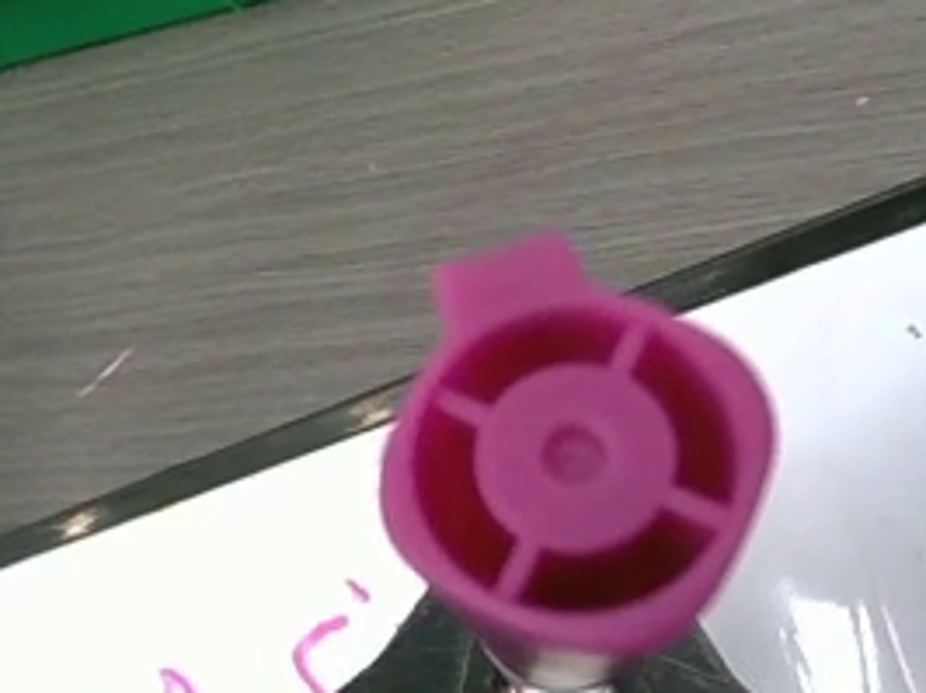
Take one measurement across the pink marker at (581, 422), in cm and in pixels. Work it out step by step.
True size ≈ 1.5 cm
Endpoints: (459, 611), (657, 308)
Size in the image = √((657 - 459)² + (611 - 308)²) = 362 px
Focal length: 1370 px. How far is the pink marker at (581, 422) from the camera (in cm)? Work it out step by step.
Depth = focal length · true size / size in the image = 1370 · 1.5 / 362 = 5.7 cm
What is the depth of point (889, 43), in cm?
35.3
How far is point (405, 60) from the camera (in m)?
0.429
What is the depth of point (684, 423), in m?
0.060
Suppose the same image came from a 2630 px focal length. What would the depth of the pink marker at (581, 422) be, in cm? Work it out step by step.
Depth = focal length · true size / size in the image = 2630 · 1.5 / 362 = 10.9 cm
